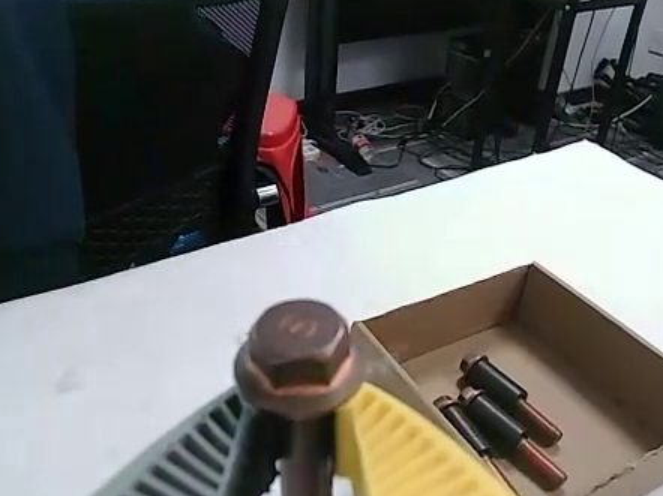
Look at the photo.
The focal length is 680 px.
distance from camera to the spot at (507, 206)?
64.5 centimeters.

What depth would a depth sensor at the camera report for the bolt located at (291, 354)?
10.2 centimeters.

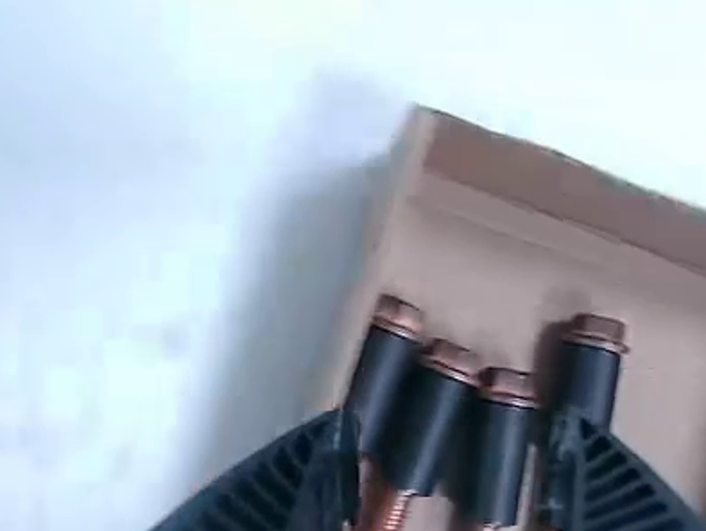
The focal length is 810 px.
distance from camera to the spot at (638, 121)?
26.5 centimeters.

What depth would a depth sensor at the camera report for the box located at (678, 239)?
23.7 centimeters.

